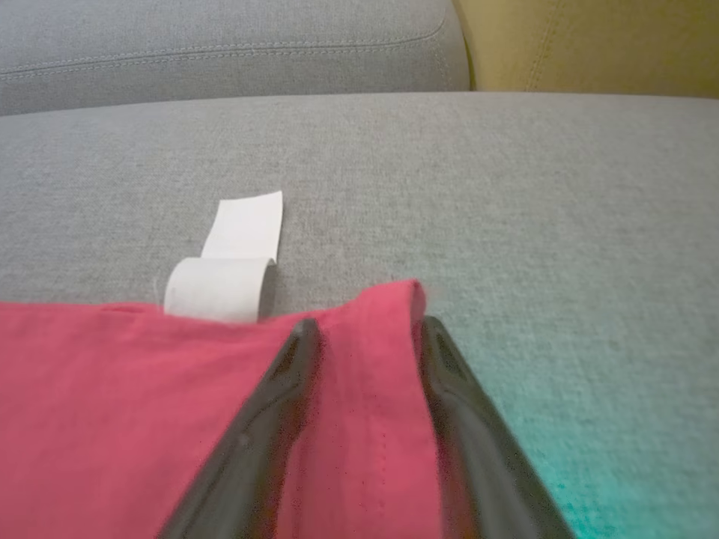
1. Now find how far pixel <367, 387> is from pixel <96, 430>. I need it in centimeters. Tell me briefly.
Taking depth into account, pixel <96, 430> and pixel <367, 387> are 6.9 centimetres apart.
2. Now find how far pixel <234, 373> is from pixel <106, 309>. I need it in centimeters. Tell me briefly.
Taking depth into account, pixel <106, 309> and pixel <234, 373> are 4.9 centimetres apart.
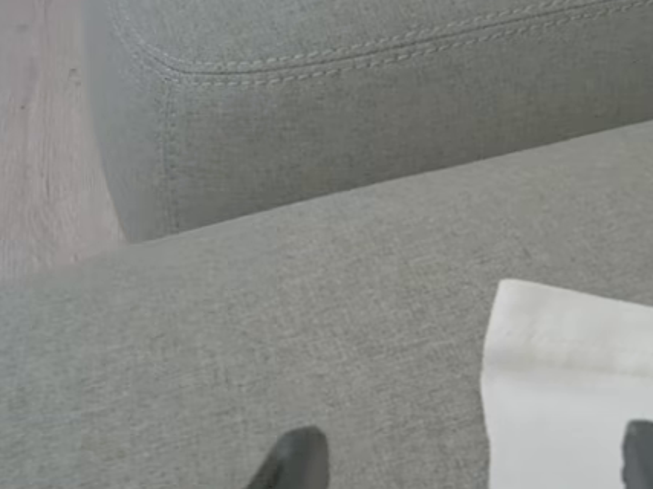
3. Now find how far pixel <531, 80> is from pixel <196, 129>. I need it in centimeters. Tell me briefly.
Taking depth into account, pixel <196, 129> and pixel <531, 80> are 15.5 centimetres apart.
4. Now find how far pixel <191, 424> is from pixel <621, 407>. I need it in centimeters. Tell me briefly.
Taking depth into account, pixel <621, 407> and pixel <191, 424> are 9.7 centimetres apart.
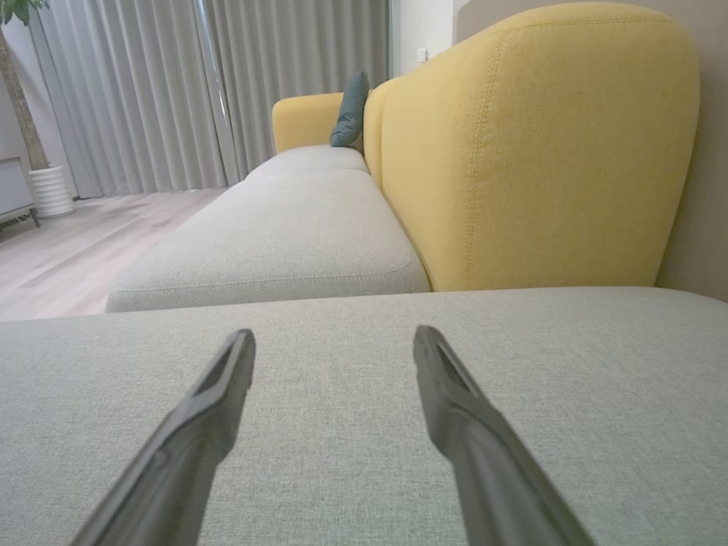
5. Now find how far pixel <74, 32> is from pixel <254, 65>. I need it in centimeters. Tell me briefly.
Taking depth into account, pixel <254, 65> and pixel <74, 32> are 151.4 centimetres apart.
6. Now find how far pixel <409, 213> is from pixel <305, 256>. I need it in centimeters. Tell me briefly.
Taking depth into account, pixel <305, 256> and pixel <409, 213> are 32.4 centimetres apart.
